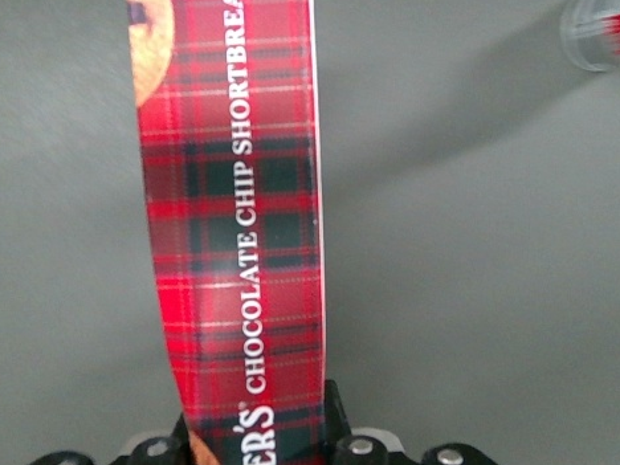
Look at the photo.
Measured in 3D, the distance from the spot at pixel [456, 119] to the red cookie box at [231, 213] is 24.0 cm.
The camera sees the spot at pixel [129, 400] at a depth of 30.1 cm.
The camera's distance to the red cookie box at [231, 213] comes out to 9.9 cm.
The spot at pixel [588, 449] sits 36.5 cm from the camera.
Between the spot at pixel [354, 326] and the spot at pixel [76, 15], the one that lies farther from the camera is the spot at pixel [354, 326].
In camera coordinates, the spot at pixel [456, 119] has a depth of 30.7 cm.
